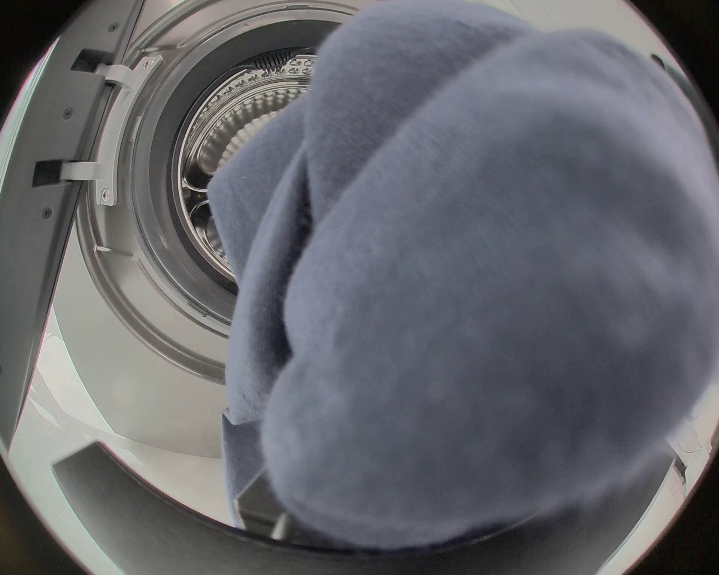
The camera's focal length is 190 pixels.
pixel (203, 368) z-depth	16 centimetres
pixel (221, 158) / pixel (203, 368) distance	40 centimetres
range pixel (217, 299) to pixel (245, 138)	37 centimetres
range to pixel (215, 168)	31 centimetres
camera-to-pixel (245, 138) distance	30 centimetres
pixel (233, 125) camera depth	29 centimetres
